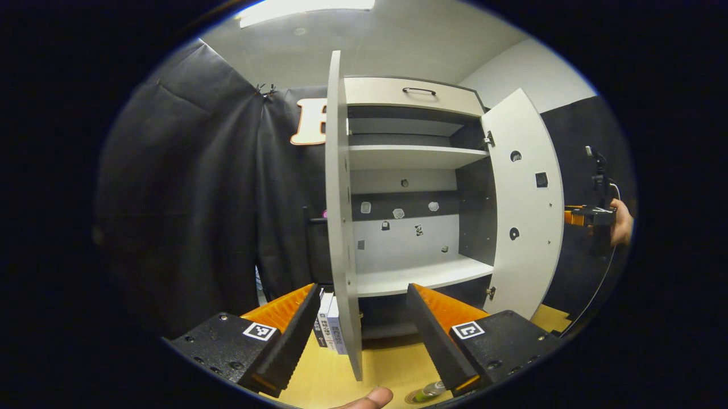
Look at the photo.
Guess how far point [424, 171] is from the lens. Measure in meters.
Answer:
0.743 m.
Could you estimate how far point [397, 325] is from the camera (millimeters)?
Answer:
485 mm.
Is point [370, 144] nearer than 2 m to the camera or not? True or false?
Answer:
True.
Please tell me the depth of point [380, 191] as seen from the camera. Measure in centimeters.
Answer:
72.3 cm.
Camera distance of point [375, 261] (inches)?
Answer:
27.7 in.
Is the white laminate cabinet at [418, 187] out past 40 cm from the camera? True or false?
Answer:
True.
